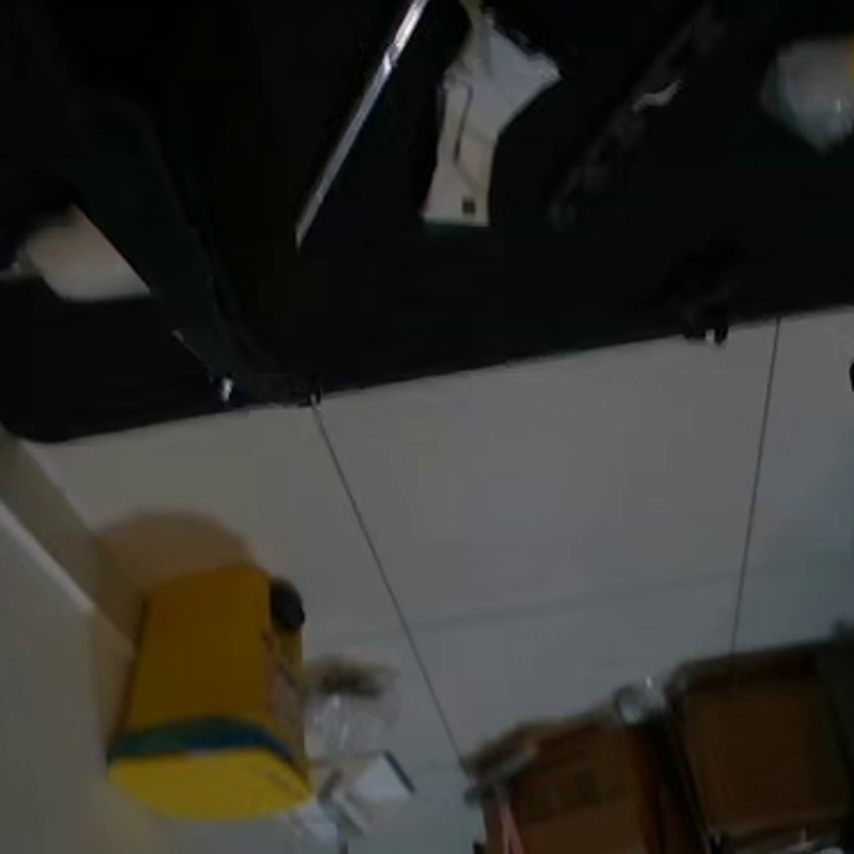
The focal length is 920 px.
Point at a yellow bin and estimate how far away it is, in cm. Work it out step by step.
Pixel: (209, 747)
Endpoints: (128, 698), (300, 689)
Span in pixels = sqrt((300 - 128)**2 + (698 - 689)**2) = 172 px
Actual span ~ 21.5 cm
Distance from the camera = focal length * actual span / span in pixels = 920 * 21.5 / 172 = 115.0 cm
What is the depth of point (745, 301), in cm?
94.5
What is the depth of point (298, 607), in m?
1.29
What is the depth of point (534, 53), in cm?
71.4
